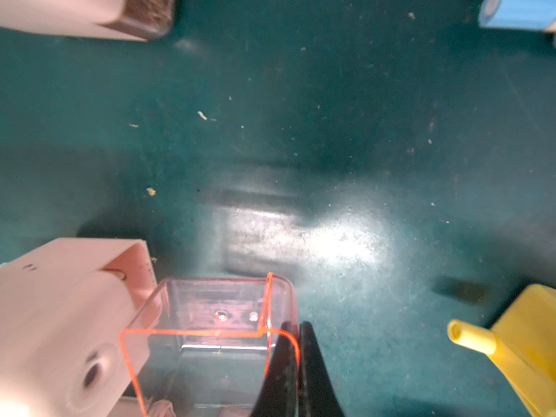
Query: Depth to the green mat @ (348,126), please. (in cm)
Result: about 10.7 cm
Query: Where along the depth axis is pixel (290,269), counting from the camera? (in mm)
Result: about 140 mm
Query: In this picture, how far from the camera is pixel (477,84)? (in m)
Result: about 0.095 m
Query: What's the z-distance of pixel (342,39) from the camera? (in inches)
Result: about 3.8 in
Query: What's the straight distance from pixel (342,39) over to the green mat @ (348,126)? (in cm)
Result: about 3.3 cm
